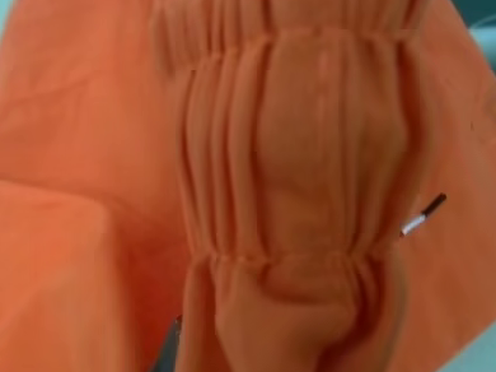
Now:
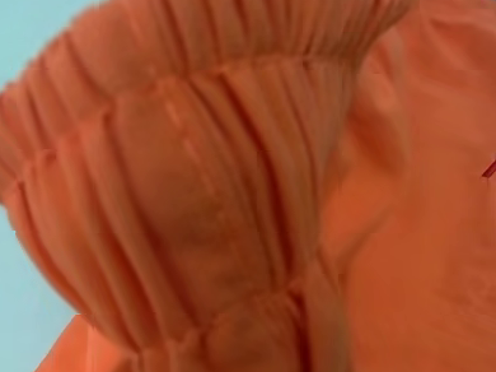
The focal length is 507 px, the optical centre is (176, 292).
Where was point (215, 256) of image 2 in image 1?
moved
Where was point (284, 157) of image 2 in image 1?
moved
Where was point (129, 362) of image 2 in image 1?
moved
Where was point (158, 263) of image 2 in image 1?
moved
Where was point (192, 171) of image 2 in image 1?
moved
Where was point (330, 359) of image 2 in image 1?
moved
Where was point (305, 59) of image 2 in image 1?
moved
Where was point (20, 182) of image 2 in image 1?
moved
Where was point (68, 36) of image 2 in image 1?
moved
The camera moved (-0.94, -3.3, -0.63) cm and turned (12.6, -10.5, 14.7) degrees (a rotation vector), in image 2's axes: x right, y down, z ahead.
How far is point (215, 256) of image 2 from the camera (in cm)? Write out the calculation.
Same point in image 1: it moved, so can't triangulate
Depth ~ 7.3 cm
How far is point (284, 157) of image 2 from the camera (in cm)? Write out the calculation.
Same point in image 1: it moved, so can't triangulate
Depth ~ 7.4 cm
